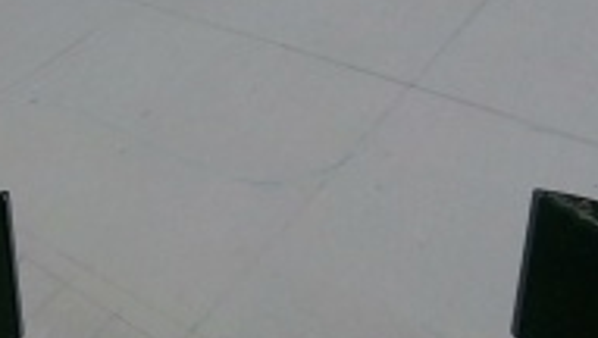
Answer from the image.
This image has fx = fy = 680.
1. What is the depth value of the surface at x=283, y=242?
About 194 mm from the camera.
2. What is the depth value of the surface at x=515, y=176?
About 213 mm from the camera.
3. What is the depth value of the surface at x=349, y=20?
About 283 mm from the camera.
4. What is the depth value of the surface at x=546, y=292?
About 99 mm from the camera.
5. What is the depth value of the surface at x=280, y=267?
About 188 mm from the camera.
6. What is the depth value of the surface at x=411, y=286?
About 183 mm from the camera.
